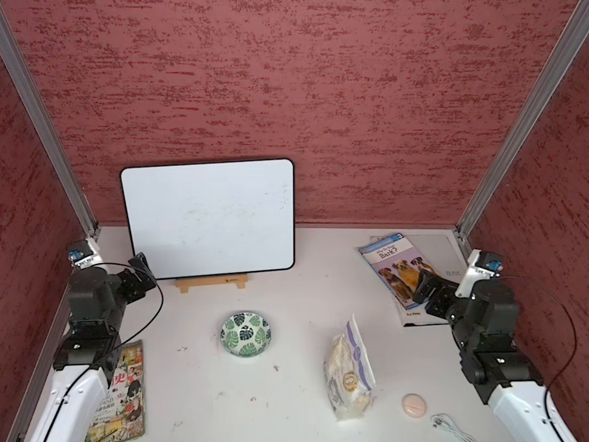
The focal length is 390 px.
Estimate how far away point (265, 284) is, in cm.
107.4
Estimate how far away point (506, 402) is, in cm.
52.5
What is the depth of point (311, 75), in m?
0.900
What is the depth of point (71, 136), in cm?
103.4
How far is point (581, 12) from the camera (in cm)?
79.2
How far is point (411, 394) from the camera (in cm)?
89.7
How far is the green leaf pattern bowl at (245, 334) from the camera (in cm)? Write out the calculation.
Physical size ≈ 12.6 cm
Edges: (219, 334), (271, 334)
Size in the image = 271 - 219 = 52 px
Distance = focal length * physical size / size in the image = 390 * 12.6 / 52 = 94.5 cm
